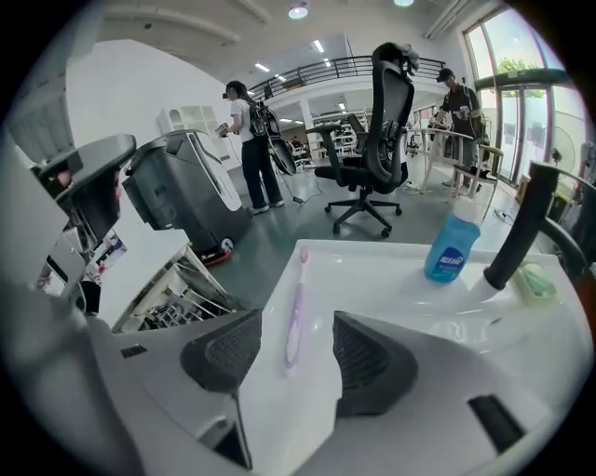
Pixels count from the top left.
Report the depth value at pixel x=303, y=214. 1.467 m.
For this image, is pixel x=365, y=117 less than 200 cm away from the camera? No.
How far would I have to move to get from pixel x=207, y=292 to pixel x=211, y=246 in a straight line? 0.352 m.
